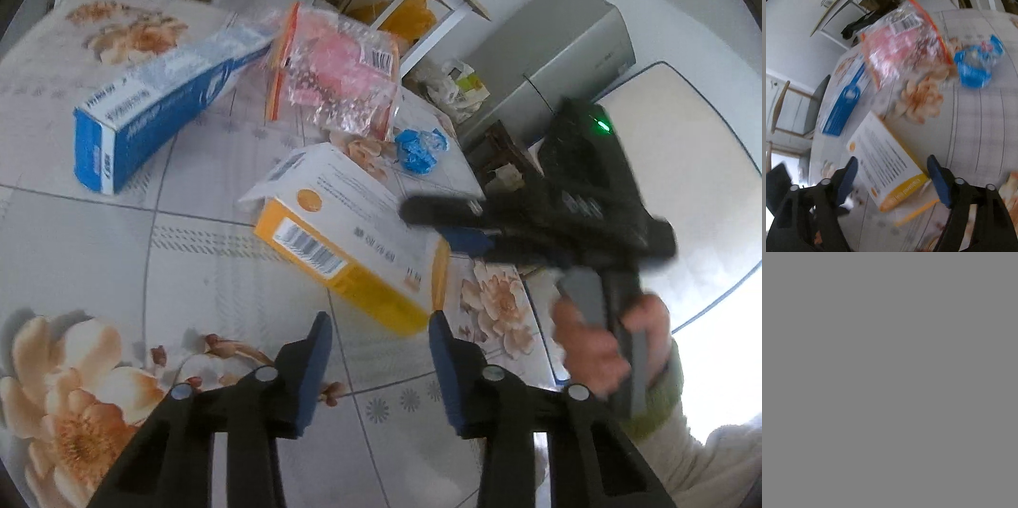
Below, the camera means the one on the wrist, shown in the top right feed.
### Tell me how far into the scene the point at column 791, row 166 sits, measured from the camera. [cm] Answer in JSON.
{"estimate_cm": 101.5}

### Distance of the blue carton at column 846, row 101 relative to the point at column 859, row 48, in cm? Answer in JSON.
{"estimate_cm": 26.6}

### Is the point at column 808, row 78 more in the foreground than the blue carton at column 846, row 101? Answer in JSON.
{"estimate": false}

### If I'm looking through this camera, how far away is the point at column 859, row 48, in cm? Answer in JSON.
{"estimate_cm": 35.4}

### From this vantage point, how far off is the point at column 885, row 174, in cm? Answer in JSON.
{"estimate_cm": 11.7}

### Given 100 cm, is the point at column 802, row 173 nearer the camera than that? Answer in JSON.
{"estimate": true}

### Tell me the distance between the camera and the point at column 823, row 209. [cm] Answer in JSON.
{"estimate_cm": 4.7}

### Let me know the depth of the point at column 862, row 197. [cm] Answer in JSON.
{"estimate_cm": 16.3}

